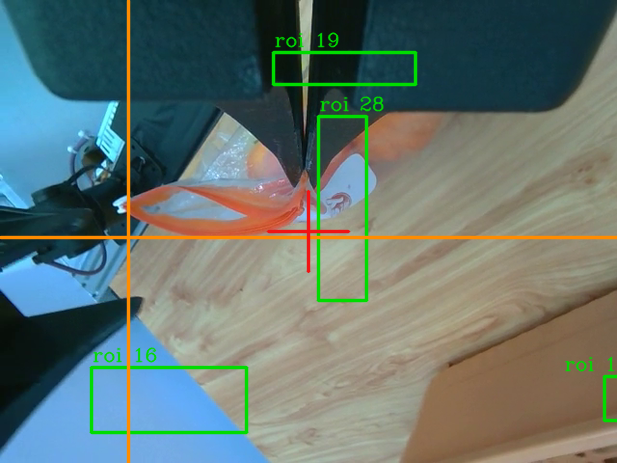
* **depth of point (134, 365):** 722 millimetres
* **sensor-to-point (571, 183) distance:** 302 millimetres
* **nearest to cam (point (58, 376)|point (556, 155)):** point (58, 376)
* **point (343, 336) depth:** 488 millimetres
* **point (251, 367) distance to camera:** 611 millimetres
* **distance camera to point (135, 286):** 666 millimetres
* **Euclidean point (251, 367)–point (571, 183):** 505 millimetres
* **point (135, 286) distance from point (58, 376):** 496 millimetres
